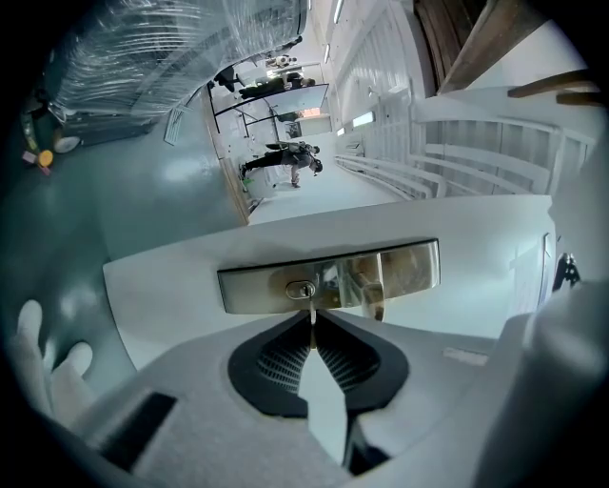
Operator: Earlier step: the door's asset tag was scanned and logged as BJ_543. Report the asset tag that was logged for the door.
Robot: BJ_543
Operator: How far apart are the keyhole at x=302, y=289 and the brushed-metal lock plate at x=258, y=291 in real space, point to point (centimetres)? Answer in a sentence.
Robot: The brushed-metal lock plate at x=258, y=291 lies at a distance from the keyhole at x=302, y=289 of about 5.7 centimetres.
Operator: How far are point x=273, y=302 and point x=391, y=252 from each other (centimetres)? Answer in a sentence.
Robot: Taking depth into account, point x=273, y=302 and point x=391, y=252 are 16.2 centimetres apart.
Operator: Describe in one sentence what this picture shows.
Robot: A gripper with dark ribbed fingers is up close to a metal lock plate on a white door, with a room and people visible beyond it.
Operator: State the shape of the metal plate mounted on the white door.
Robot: It is a long, narrow rectangle.
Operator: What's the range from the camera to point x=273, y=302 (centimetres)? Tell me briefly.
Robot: Point x=273, y=302 appears at a camera distance of 17.3 centimetres.
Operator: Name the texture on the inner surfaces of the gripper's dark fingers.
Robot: Ribbed, grid-like
